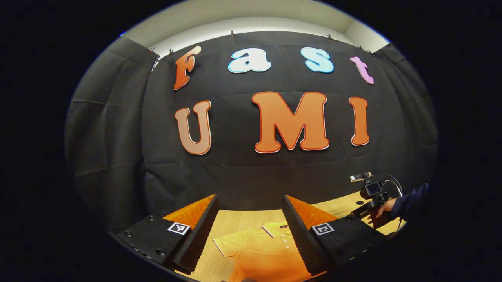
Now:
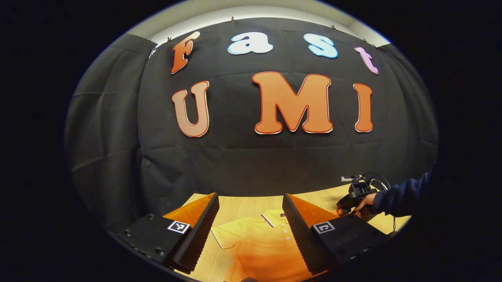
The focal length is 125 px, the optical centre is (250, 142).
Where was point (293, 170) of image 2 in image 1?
[292, 185]
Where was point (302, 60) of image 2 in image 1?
[299, 77]
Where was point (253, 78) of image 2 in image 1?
[252, 98]
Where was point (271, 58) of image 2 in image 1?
[270, 77]
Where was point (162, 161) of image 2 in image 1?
[165, 175]
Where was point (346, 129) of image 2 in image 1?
[342, 144]
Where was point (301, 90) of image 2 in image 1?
[298, 109]
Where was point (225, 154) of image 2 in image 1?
[227, 171]
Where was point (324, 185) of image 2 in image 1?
[323, 198]
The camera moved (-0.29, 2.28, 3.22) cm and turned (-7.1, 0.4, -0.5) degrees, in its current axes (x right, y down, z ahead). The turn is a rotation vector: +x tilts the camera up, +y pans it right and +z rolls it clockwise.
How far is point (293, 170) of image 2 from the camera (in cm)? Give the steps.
In image 1: (292, 185)
Lens distortion: too large to triangulate
Depth ≈ 57.0 cm
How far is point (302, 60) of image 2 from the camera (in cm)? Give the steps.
In image 1: (299, 77)
Lens distortion: too large to triangulate
Depth ≈ 44.8 cm
